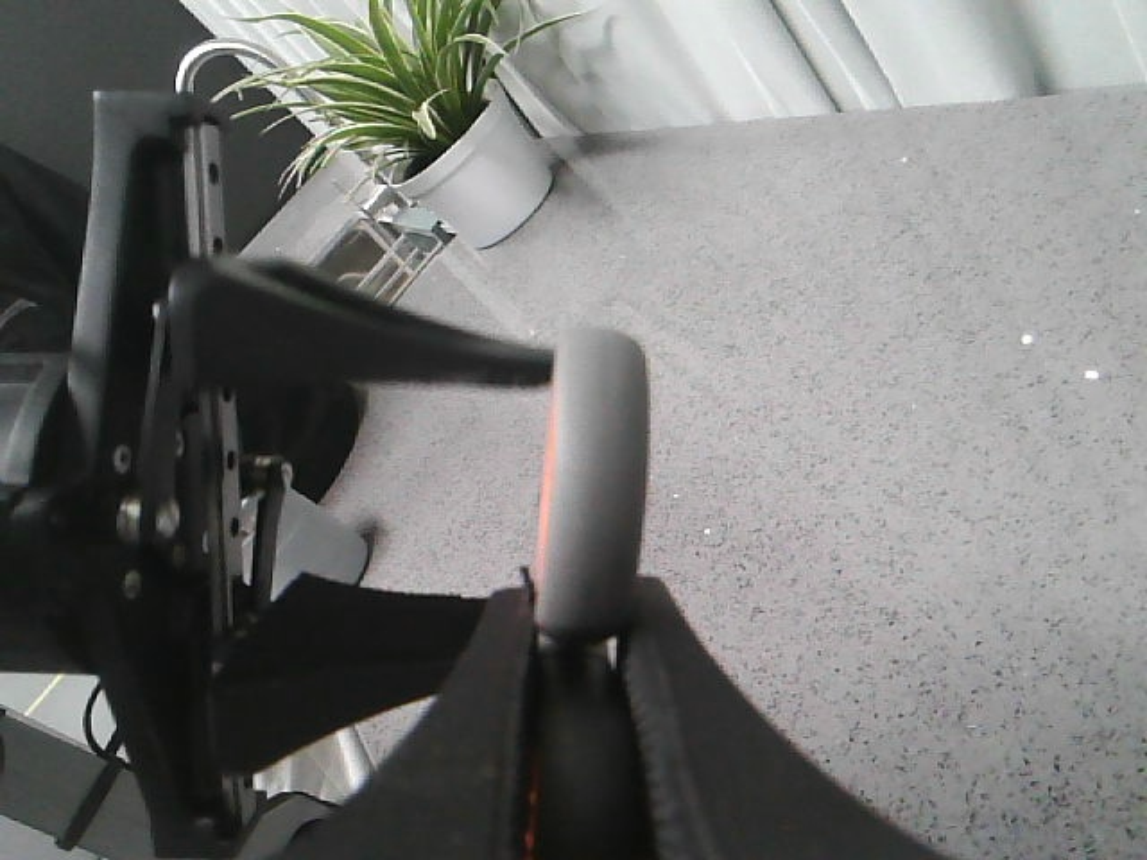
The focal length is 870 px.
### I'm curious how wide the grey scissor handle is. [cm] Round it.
1

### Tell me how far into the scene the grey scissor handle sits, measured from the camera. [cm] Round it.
9

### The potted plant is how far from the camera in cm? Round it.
101

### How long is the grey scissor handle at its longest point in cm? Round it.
4

